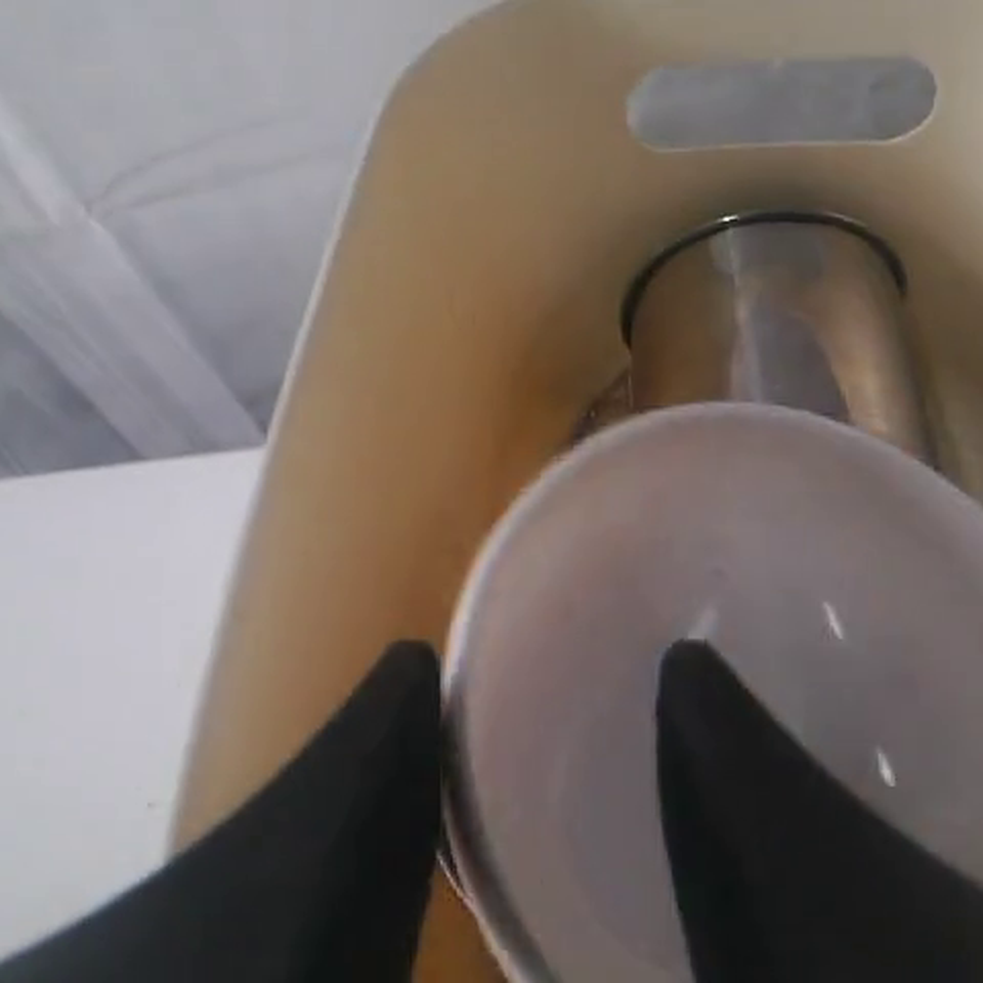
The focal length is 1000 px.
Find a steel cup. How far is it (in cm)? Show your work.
Pixel: (777, 330)
Opposite edges: (624, 314), (905, 343)
Size in the image = sqrt((905 - 624)**2 + (343 - 314)**2) = 282 px
True size ~ 7.9 cm
Depth = focal length * true size / size in the image = 1000 * 7.9 / 282 = 28.0 cm
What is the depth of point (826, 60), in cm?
25.1
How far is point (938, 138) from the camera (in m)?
0.259
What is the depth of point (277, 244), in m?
0.378
